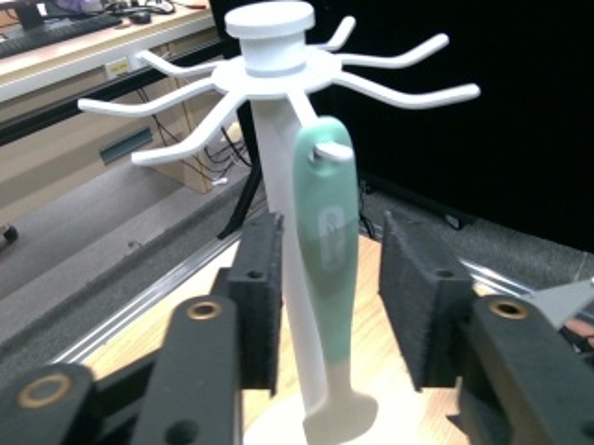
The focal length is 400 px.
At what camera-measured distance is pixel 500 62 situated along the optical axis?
110.8cm

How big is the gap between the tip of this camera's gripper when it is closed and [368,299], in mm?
474

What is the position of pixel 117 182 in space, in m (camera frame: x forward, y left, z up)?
(2.016, 0.904, 0.201)

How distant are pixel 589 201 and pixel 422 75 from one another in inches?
24.53

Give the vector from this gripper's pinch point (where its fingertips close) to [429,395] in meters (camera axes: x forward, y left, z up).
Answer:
(0.343, -0.142, -0.189)

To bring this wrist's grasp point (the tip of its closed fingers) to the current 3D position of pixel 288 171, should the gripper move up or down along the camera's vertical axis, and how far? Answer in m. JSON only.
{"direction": "up", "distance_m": 0.024}

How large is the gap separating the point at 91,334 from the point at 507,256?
1410mm

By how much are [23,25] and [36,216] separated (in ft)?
2.762

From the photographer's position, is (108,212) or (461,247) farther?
(108,212)

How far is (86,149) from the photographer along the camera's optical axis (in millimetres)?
1407

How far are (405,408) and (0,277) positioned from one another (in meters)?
1.702

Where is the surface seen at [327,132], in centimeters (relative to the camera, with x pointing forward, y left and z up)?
(10.1, -0.8, 2.2)

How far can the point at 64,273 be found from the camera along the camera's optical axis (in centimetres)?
154.4

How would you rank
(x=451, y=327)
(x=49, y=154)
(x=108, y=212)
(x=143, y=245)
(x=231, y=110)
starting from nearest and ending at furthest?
1. (x=451, y=327)
2. (x=231, y=110)
3. (x=49, y=154)
4. (x=143, y=245)
5. (x=108, y=212)

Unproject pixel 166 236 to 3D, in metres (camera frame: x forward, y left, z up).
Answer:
(1.670, 0.545, -0.058)

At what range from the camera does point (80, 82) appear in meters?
1.298

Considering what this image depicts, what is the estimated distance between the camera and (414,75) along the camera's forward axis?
128.5 centimetres

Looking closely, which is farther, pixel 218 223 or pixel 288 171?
pixel 218 223

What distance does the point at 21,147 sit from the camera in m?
1.245

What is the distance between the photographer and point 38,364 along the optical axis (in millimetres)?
1240

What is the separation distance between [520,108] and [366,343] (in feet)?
3.177

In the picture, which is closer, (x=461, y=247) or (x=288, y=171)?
(x=288, y=171)

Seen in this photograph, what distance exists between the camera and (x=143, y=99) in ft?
4.832

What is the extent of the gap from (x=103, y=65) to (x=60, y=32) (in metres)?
0.237

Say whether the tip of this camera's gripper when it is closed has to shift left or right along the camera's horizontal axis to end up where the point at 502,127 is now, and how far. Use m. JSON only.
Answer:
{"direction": "right", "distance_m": 0.610}

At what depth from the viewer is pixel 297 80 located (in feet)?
0.368

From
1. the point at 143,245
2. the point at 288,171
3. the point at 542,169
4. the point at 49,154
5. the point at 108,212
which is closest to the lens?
the point at 288,171
